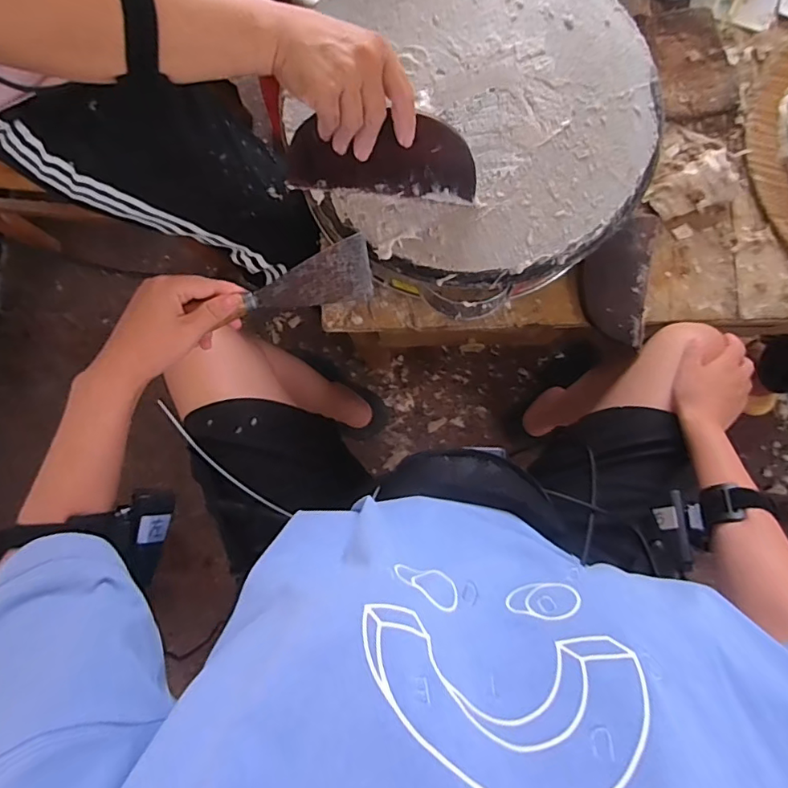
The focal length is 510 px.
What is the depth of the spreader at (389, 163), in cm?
46.7
